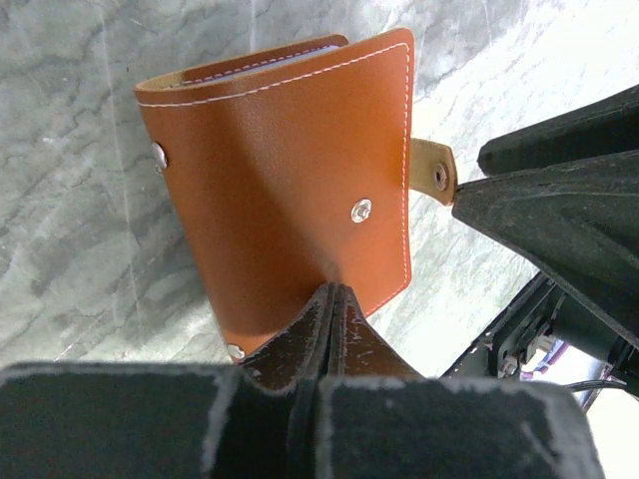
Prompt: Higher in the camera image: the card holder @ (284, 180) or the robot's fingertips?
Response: The card holder @ (284, 180).

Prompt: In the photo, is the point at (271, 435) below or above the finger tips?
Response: Below.

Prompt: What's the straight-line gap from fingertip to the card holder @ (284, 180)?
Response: 4.9 centimetres.

